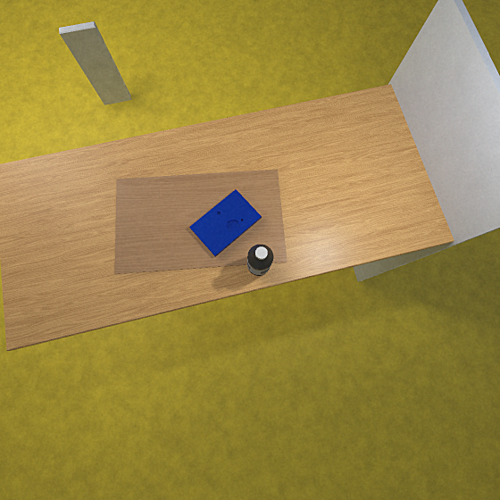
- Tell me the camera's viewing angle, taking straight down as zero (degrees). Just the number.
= 13
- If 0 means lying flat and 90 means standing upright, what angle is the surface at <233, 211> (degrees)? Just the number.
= 0
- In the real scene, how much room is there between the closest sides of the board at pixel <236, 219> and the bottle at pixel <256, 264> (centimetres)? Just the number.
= 6.7
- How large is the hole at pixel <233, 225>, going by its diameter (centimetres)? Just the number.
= 3.9
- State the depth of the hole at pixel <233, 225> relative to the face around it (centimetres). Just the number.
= 0.7
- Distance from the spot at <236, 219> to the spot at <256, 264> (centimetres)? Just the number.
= 19.7
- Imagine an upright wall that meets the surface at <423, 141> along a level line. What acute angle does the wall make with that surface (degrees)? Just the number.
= 0
